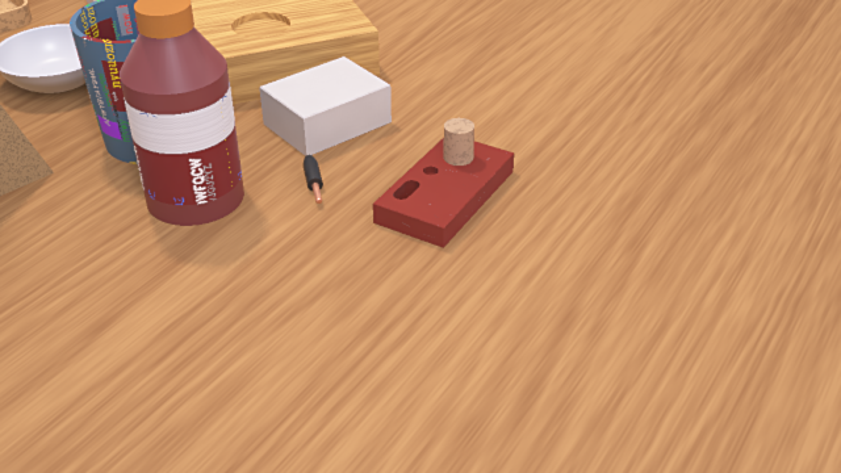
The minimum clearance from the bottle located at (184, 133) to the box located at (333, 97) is 0.048 m.
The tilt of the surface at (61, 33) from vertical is 24 degrees.
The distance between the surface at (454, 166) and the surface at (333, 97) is 0.098 m.
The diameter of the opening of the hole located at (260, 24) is 0.042 m.
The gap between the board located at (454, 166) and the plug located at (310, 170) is 0.035 m.
